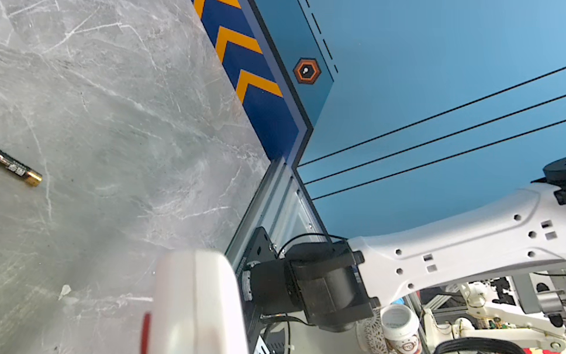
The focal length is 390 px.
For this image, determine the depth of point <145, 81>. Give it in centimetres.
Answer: 45.0 centimetres.
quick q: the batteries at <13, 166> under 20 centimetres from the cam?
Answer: No.
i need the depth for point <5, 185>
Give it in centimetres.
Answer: 25.4 centimetres.
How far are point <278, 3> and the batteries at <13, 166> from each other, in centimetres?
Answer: 52.8 centimetres.
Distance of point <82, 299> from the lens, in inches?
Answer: 11.5 inches.
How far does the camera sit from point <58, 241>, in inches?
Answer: 11.2 inches.
